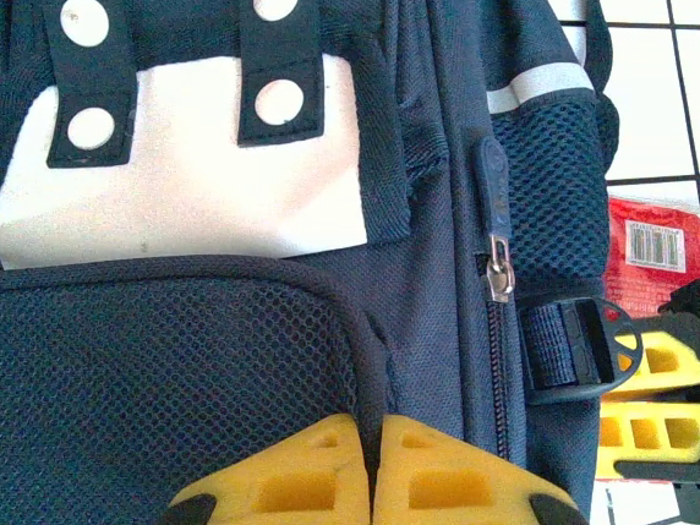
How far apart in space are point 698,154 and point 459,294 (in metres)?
0.269

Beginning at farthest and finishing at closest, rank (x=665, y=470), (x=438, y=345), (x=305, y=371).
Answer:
(x=665, y=470) > (x=438, y=345) > (x=305, y=371)

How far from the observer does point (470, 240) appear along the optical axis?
0.138 metres

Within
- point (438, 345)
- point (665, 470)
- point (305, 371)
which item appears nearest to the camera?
point (305, 371)

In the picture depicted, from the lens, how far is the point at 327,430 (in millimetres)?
83

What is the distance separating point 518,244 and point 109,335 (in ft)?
0.449

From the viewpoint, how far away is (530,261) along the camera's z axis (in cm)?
17.6

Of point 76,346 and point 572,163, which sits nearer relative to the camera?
point 76,346

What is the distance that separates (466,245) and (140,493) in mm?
101

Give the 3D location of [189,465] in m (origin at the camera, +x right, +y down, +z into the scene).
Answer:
(-0.034, 0.044, 0.103)

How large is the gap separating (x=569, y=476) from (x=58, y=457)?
149mm

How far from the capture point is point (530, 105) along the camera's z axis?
0.184 m

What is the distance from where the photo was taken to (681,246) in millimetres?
285

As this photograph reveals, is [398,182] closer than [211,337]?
No

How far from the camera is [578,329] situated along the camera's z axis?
162mm

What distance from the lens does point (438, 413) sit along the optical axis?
125 mm

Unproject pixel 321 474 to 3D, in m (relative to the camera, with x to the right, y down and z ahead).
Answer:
(-0.004, 0.031, 0.071)

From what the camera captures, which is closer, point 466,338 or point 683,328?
point 466,338

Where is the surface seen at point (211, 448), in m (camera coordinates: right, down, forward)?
(-0.030, 0.040, 0.103)

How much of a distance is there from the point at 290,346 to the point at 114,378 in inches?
1.60

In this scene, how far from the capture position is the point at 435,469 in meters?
0.071

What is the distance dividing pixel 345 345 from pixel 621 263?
0.770ft

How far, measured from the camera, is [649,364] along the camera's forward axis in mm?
177
